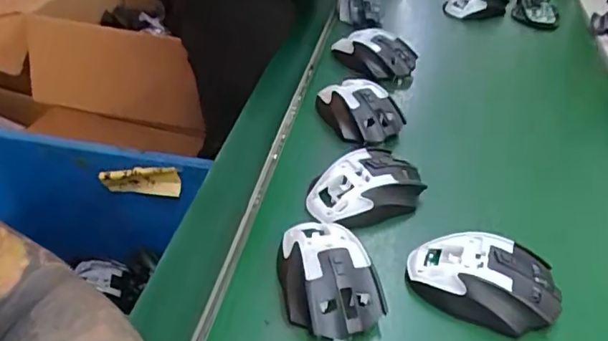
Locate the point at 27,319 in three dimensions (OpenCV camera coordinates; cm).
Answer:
(-15.1, 8.1, 29.1)

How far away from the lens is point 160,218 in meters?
0.855

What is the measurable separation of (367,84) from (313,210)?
18.8cm

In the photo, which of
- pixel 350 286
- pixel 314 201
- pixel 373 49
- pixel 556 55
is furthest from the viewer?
pixel 556 55

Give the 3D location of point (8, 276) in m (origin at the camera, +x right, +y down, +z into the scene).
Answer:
(-0.162, 0.058, 0.293)

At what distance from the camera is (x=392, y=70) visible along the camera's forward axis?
67.5 cm

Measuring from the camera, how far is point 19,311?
0.961 feet

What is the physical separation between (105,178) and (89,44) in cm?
36.2

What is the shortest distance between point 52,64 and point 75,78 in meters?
0.049

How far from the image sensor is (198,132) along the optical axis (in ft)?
3.453

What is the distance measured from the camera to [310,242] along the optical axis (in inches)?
16.77

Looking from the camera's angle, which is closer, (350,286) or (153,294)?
(350,286)

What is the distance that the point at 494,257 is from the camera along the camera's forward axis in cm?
41.9

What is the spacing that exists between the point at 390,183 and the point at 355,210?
0.137 ft

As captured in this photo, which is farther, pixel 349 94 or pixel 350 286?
pixel 349 94

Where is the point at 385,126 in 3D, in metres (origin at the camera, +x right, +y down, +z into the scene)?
(0.088, -0.048, 0.578)

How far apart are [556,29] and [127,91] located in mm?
787

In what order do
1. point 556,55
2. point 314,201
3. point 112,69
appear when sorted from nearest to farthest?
point 314,201 → point 556,55 → point 112,69

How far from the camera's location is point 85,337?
29.1 cm

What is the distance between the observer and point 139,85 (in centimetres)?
104.5

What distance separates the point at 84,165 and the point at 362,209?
539mm

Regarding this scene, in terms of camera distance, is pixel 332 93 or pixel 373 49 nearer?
pixel 332 93

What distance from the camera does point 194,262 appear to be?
522 mm
